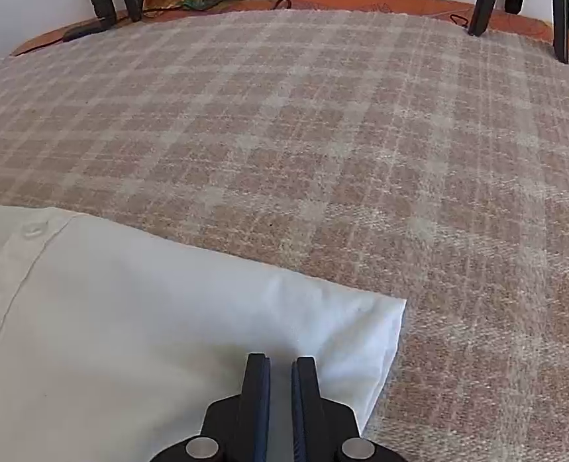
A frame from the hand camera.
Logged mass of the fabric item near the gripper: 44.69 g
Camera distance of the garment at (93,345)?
125 mm
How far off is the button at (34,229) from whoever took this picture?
167 mm
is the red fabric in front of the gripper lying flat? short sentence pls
The fabric in front of the gripper is white, not red, and it's lying mostly flat.
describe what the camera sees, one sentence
A white piece of clothing lies on a brown and beige plaid surface in front of a black gripper, with dark legs and some cables at the far edge.
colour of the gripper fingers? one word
Black
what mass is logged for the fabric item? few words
44.69 g
